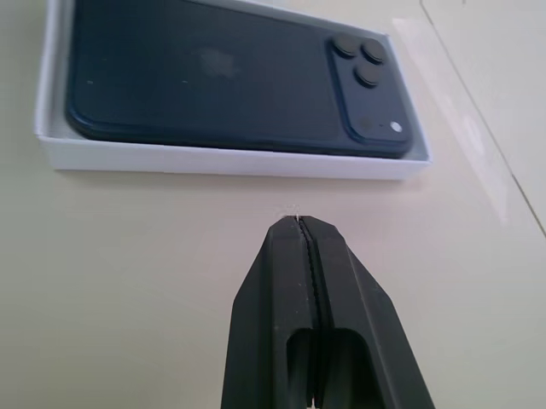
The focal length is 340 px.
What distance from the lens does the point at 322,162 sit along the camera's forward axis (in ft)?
0.50

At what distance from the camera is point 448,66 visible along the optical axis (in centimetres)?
25.5

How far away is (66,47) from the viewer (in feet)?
0.42

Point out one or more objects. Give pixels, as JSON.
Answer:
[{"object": "box", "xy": [230, 161]}]

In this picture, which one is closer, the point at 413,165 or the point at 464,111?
the point at 413,165

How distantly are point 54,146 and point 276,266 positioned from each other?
3.65 inches

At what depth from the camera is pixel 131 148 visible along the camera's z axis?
121 mm

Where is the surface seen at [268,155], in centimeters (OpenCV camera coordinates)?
(0.0, -2.0, 13.8)

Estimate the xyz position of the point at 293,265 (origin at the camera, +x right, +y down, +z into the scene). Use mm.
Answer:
(5, 12, 69)

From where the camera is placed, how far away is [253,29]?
164mm

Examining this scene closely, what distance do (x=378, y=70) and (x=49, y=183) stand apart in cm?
16.5

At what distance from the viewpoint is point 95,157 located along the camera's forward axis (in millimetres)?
122

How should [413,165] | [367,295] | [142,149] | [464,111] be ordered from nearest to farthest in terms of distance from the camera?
[367,295] < [142,149] < [413,165] < [464,111]

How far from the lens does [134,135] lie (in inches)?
4.90

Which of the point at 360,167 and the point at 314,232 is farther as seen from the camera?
the point at 360,167

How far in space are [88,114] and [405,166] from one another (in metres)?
0.14

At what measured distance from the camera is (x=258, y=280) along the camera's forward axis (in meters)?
0.07

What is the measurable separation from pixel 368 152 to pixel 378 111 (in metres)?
0.03
